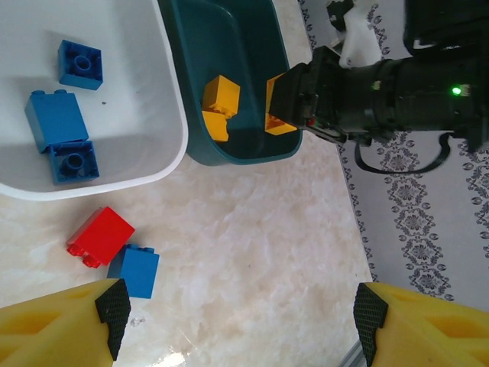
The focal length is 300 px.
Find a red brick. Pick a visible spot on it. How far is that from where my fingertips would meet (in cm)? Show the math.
Where the fingertips would meet: at (242, 295), depth ≈ 9.4 cm
Red brick: at (99, 235), depth ≈ 24.1 cm
Ahead = object depth − fingertip depth = 24.1 − 9.4 = 14.7 cm
Right of the fingertips ≈ -11.3 cm
Down from the fingertips ≈ 0.6 cm
Distance = √(ahead² + right² + down²) = √(14.7² + (-11.3)² + 0.6²) = 18.6 cm
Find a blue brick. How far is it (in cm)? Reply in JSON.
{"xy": [136, 269], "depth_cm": 25.6}
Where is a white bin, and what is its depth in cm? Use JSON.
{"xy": [138, 99], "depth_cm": 31.0}
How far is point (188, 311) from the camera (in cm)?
31.5
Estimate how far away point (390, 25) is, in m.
0.54
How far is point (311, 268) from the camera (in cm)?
46.0
